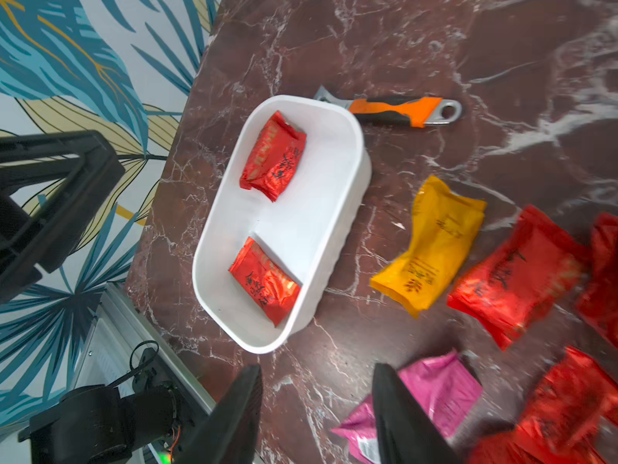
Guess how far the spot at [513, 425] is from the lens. 0.201 m
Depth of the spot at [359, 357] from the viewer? 0.270 m
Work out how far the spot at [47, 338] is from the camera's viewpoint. 0.523 m
